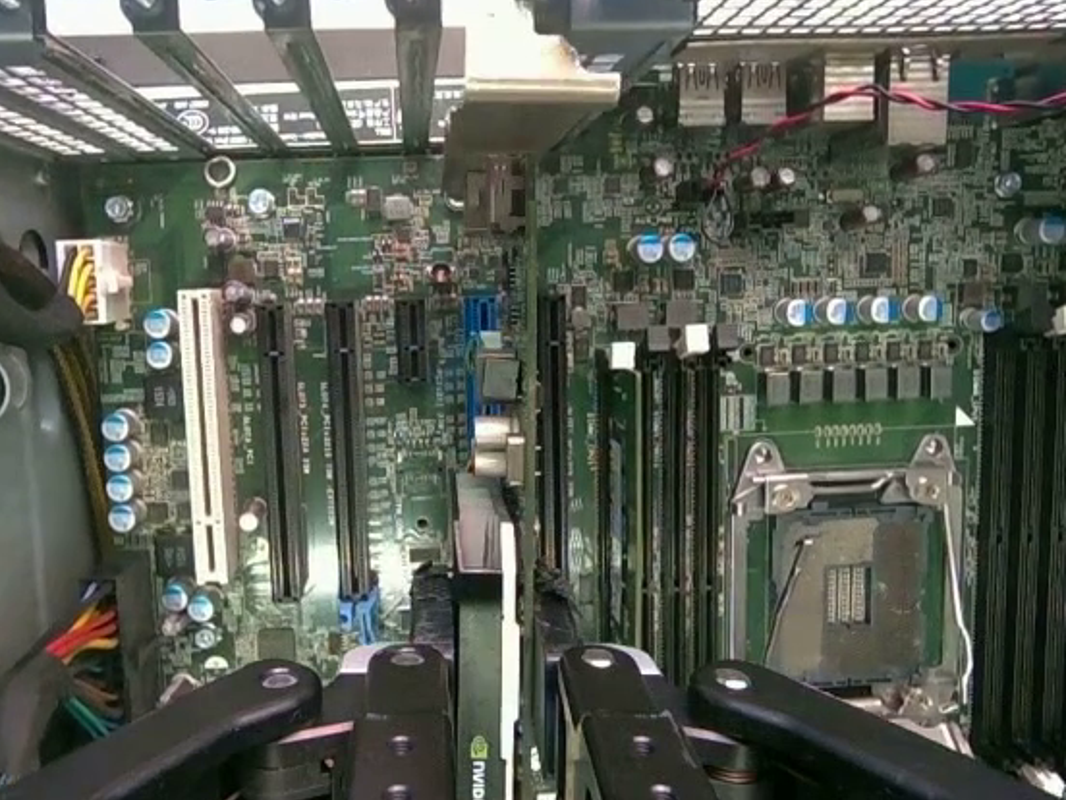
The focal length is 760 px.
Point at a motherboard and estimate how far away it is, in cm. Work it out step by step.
Pixel: (707, 362)
Edge pixels: (102, 363), (991, 406)
Size in the image = √((991 − 102)² + (406 − 363)²) = 890 px
True size ≈ 27.7 cm
Distance from the camera = focal length × true size / size in the image = 760 × 27.7 / 890 = 23.7 cm
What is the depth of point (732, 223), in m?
0.224
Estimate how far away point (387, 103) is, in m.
0.171
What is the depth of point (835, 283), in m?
0.234
